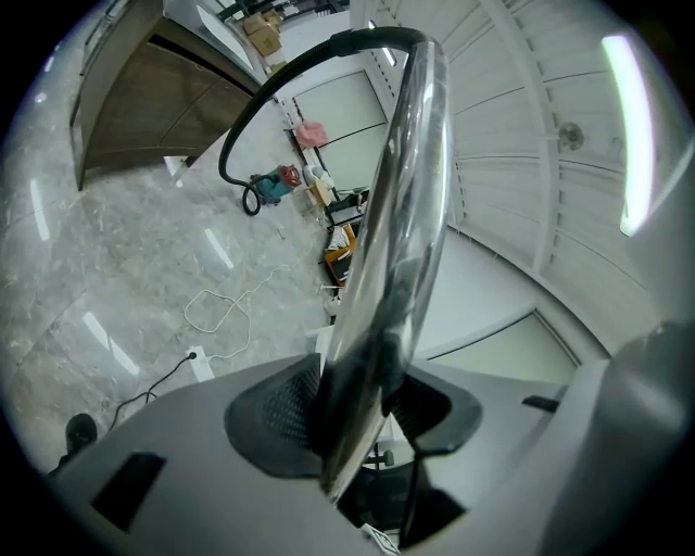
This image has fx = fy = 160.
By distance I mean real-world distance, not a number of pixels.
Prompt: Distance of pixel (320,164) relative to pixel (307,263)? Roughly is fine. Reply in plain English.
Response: Somewhere around 3.4 m.

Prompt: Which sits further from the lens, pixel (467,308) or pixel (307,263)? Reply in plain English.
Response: Pixel (307,263) is further.

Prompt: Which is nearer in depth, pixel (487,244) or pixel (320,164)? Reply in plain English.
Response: That's pixel (487,244).

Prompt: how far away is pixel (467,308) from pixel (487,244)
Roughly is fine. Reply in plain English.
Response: Straight line: 1.3 m.

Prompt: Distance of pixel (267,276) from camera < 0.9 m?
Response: No.

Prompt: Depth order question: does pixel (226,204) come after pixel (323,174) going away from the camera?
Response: No.

